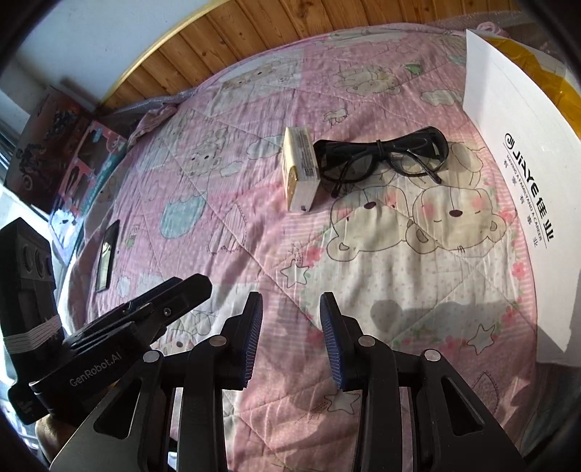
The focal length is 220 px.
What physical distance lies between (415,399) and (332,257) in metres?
0.15

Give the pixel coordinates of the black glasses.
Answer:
(381, 157)

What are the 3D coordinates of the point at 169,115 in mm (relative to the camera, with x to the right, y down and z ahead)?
(-356, -381, 533)

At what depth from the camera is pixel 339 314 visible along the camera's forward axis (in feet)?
0.33

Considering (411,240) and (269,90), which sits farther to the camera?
(269,90)

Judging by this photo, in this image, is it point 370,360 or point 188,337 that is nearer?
point 370,360

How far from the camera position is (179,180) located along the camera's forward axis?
35.8 cm

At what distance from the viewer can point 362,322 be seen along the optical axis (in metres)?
0.17

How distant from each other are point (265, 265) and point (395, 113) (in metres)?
0.24

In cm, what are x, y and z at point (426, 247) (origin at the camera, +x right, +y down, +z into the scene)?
(11.8, 0.5, 16.4)

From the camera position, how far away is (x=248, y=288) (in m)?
0.22

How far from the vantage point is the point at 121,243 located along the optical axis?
1.272 ft

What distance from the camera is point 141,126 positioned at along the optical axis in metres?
0.50

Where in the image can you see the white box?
(515, 175)

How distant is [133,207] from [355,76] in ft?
1.69

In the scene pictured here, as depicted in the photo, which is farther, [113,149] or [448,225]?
[113,149]

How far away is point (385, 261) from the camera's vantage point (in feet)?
0.58

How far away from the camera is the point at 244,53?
1.435 ft

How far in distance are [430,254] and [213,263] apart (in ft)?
0.74
